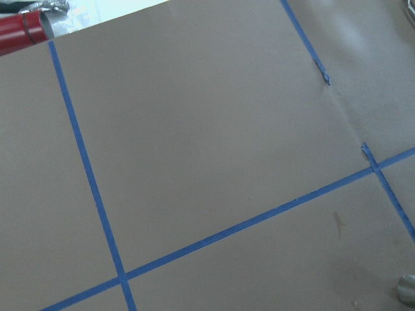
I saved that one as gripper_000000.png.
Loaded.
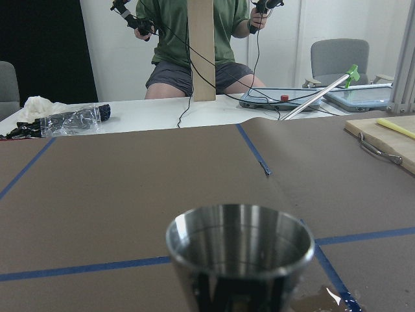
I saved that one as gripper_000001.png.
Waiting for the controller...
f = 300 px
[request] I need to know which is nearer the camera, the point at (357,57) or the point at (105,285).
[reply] point at (105,285)
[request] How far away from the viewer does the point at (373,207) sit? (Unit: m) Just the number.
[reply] 0.384
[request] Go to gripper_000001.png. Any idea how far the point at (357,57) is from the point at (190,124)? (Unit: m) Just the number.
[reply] 1.855
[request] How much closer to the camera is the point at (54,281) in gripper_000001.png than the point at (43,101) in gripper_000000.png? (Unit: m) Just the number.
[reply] 0.183
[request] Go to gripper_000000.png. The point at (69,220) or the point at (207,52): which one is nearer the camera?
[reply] point at (69,220)
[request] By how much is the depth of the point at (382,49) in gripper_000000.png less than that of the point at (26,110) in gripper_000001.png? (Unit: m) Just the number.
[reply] 0.574
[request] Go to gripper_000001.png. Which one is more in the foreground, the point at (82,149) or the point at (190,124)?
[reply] point at (82,149)
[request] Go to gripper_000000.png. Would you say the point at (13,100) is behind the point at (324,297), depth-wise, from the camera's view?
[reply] Yes.
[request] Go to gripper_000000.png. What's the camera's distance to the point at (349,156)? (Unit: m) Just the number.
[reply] 0.461
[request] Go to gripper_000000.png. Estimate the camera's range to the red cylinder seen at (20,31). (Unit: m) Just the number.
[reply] 0.511
